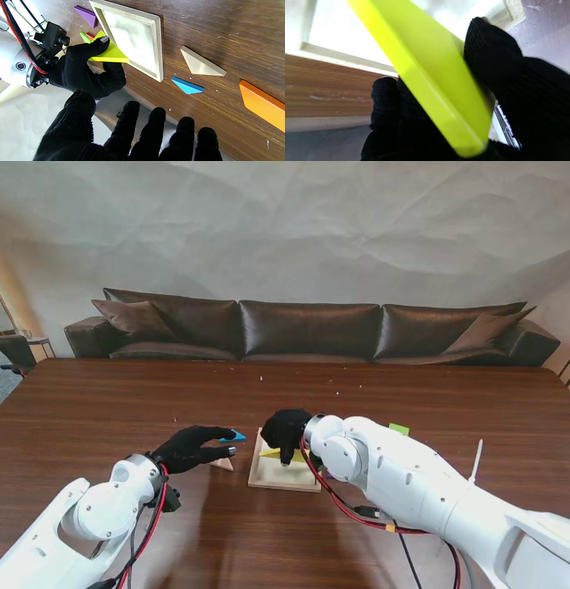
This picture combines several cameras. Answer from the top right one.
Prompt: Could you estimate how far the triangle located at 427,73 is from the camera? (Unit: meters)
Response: 0.056 m

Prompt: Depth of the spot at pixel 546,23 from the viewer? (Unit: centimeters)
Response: 14.7 cm

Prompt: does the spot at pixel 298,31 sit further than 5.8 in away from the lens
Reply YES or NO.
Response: NO

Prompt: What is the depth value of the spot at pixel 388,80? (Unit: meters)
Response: 0.091 m

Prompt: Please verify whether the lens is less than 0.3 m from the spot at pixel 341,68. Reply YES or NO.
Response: YES

